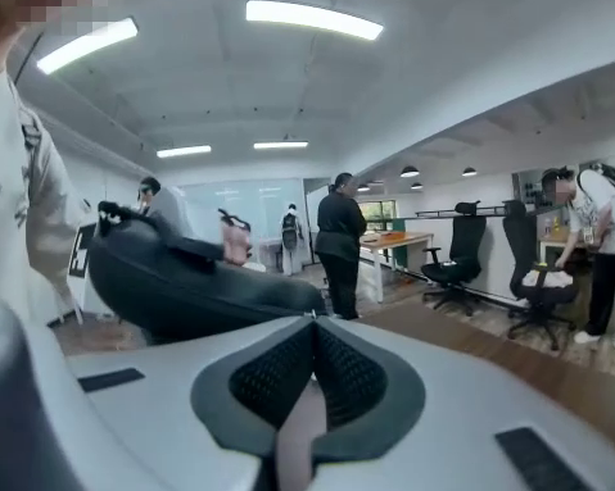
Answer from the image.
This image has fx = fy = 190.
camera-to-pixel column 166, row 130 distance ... 3.61 meters.
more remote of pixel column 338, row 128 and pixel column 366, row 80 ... Pixel column 338, row 128.
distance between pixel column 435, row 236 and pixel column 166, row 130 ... 5.94 meters.
